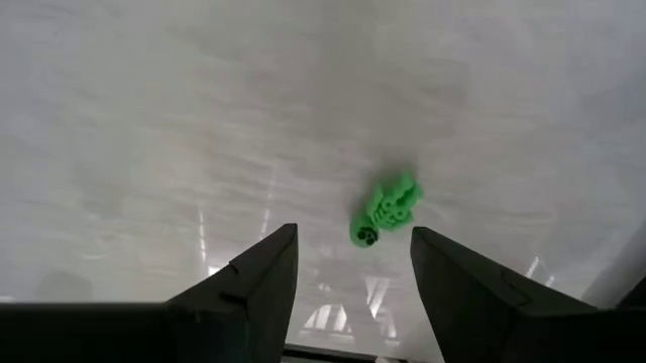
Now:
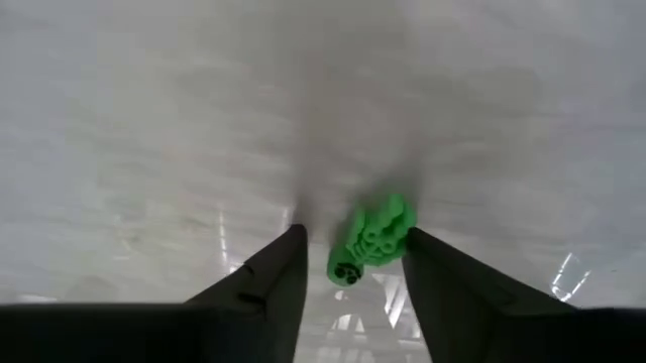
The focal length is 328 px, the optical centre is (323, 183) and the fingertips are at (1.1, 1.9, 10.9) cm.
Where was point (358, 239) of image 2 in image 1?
[377, 207]
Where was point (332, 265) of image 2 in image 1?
[355, 230]
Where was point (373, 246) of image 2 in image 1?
[389, 214]
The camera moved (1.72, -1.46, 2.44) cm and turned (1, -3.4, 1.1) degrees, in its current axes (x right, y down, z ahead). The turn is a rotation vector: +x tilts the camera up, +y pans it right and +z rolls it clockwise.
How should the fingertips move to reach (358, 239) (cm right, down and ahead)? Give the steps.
In image 1: (377, 207)
Lens distortion: small
With the camera's turn undone = (377, 207) rotated by (-1, 3.4, -1.1) degrees = (398, 212)
Parallax in x = 398 - 358 = 40 px
Pixels from centre = 398 - 323 = 75 px
Depth = (focal length * move right - pixels from centre * move ahead) / parallax = (328 * 1.72 - 75 * 2.44) / 40 = (564.16 - 183) / 40 = 381.16 / 40 = 9.5 cm
Right of the camera = (x - centre x) * depth / focal length = (358 - 323) * 9.5 / 328 = 1.0 cm
Down from the camera = (y - centre y) * depth / focal length = (239 - 183) * 9.5 / 328 = 1.6 cm
From the fingertips = (right, down, depth) - fingertips = (1.0, 1.6, 9.5) - (1.1, 1.9, 10.9) = (-0.1, -0.3, -1.4) cm
Would closing now pinch that exact spot? yes
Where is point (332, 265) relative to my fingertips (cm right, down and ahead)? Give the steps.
In image 1: (355, 230)
Lens distortion: small
With the camera's turn undone = (355, 230) rotated by (-1, 3.4, -1.1) degrees = (376, 235)
Parallax in x = 376 - 332 = 44 px
Pixels from centre = 376 - 323 = 53 px
Depth = (focal length * move right - pixels from centre * move ahead) / parallax = (328 * 1.72 - 53 * 2.44) / 44 = (564.16 - 129.32) / 44 = 434.84 / 44 = 9.9 cm
Right of the camera = (x - centre x) * depth / focal length = (332 - 323) * 9.9 / 328 = 0.3 cm
Down from the camera = (y - centre y) * depth / focal length = (265 - 183) * 9.9 / 328 = 2.5 cm
From the fingertips = (right, down, depth) - fingertips = (0.3, 2.5, 9.9) - (1.1, 1.9, 10.9) = (-0.8, 0.6, -1.0) cm
Would closing now pinch that exact spot? yes
